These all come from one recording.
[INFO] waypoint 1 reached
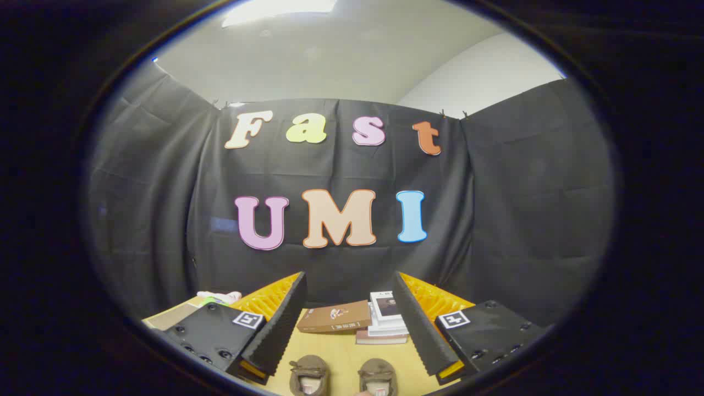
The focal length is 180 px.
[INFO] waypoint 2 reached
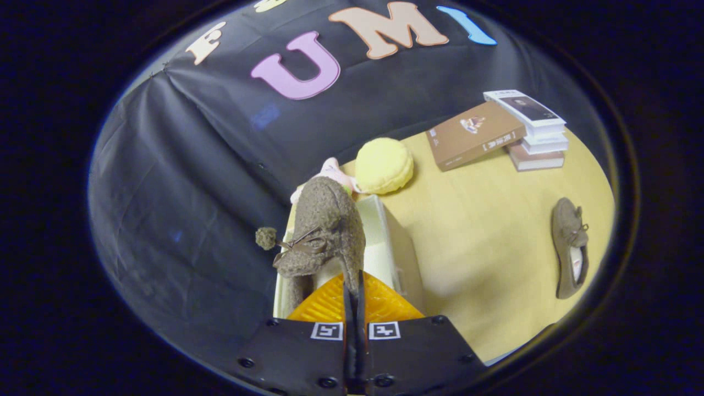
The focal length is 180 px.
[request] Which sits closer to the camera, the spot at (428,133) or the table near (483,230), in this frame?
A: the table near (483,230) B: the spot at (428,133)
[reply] A
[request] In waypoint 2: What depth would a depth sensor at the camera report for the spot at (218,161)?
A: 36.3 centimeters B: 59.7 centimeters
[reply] B
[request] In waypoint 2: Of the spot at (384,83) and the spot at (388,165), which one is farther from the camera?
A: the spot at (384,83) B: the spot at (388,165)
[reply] A
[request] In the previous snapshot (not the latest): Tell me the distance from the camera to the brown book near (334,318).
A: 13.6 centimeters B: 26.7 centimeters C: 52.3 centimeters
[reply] C
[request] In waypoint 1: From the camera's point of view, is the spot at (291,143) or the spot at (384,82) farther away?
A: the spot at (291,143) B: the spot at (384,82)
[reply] B
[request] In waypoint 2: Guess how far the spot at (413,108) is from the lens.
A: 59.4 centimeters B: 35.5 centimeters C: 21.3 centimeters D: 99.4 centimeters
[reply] A
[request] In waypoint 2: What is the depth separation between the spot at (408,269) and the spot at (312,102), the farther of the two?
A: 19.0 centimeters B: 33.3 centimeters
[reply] B
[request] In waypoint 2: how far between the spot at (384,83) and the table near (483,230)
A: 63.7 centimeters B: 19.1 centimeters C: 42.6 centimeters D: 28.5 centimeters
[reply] A
